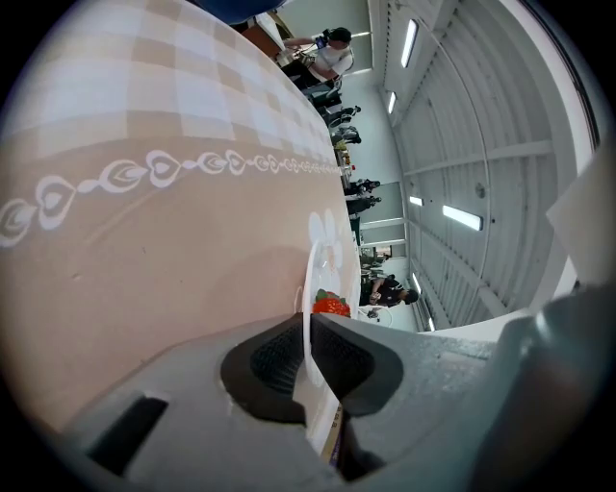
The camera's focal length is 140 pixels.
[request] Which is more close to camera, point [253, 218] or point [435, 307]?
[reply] point [253, 218]
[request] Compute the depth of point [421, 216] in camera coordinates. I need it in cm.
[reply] 382
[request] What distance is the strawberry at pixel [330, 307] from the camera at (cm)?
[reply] 14
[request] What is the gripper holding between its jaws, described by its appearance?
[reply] A thin white object
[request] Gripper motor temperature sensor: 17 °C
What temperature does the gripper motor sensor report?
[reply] 17 °C
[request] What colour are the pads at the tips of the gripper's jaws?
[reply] Black
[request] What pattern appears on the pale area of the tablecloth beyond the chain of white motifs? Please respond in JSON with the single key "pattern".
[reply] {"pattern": "checked"}
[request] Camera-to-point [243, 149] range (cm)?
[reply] 10
